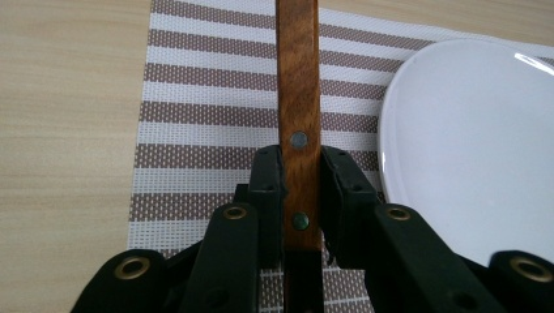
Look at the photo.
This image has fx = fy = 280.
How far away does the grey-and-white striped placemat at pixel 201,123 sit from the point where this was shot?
Around 0.135 metres.
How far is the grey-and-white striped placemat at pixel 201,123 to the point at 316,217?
Approximately 0.075 metres.
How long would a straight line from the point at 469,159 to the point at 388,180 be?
It comes to 0.069 metres.
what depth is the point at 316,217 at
About 0.091 metres from the camera.
